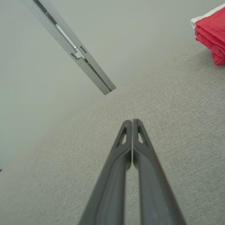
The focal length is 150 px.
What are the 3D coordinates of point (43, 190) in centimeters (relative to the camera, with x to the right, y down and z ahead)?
(-13.7, 15.6, 32.2)

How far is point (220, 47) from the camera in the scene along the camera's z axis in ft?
0.719

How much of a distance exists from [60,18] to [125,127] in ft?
2.262

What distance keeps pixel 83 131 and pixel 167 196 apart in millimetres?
341

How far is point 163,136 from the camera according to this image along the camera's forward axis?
0.729ft

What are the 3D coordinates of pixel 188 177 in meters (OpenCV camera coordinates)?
(0.087, 0.074, 0.168)

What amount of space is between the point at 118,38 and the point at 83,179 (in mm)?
593

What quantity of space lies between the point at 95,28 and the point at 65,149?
513 millimetres

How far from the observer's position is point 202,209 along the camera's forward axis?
14.3 cm

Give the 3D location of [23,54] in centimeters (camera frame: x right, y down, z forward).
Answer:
(-38.8, -25.5, 70.8)

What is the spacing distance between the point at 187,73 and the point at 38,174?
0.404 metres

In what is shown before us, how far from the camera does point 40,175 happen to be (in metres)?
0.372

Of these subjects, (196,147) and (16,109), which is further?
(16,109)

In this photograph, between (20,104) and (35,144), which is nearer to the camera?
(35,144)

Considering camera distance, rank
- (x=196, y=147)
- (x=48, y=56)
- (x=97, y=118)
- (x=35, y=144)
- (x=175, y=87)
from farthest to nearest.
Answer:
(x=48, y=56) → (x=35, y=144) → (x=97, y=118) → (x=175, y=87) → (x=196, y=147)

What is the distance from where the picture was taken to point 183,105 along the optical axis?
0.784 feet

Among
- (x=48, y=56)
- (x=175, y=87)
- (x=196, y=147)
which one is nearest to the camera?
(x=196, y=147)

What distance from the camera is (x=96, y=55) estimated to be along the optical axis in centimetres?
71.1

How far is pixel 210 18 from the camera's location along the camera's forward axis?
0.800ft

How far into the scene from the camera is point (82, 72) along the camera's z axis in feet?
2.493

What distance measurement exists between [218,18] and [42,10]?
24.92 inches

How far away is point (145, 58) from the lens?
71.1 centimetres
